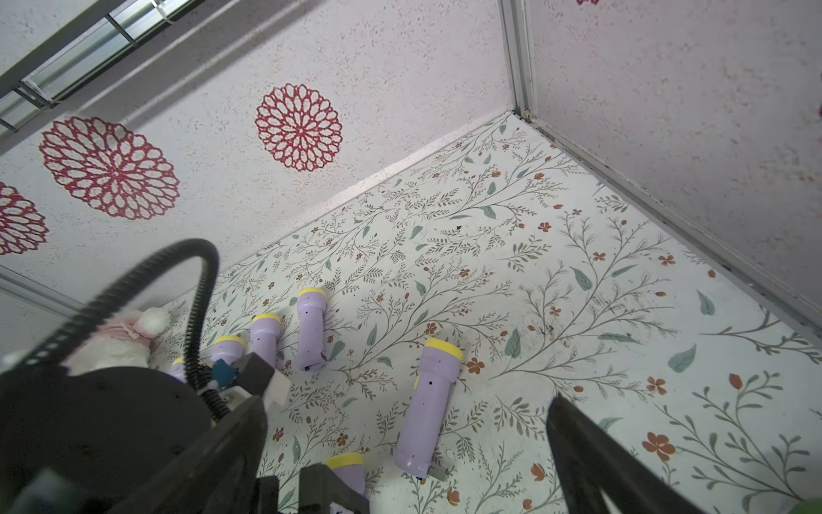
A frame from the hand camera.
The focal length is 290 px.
The forward distance from the fingertips along the tool axis to the purple flashlight at (441, 361) is seventeen centimetres.
The side offset from the fingertips to the purple flashlight at (441, 361) works out to three centimetres right.
